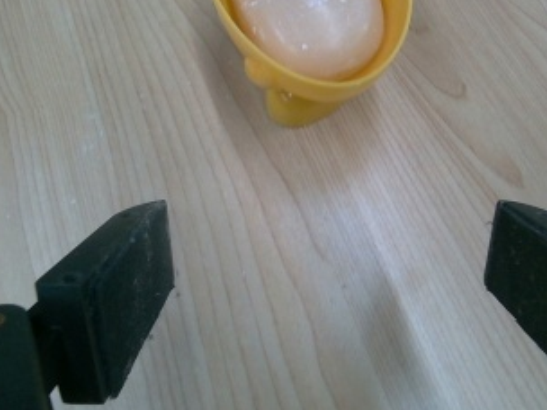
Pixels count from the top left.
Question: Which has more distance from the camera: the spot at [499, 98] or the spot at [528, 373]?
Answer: the spot at [499, 98]

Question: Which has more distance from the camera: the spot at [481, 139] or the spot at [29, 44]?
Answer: the spot at [29, 44]

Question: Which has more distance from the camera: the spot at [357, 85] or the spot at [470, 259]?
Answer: the spot at [470, 259]

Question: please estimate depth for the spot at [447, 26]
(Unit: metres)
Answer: 0.198 m

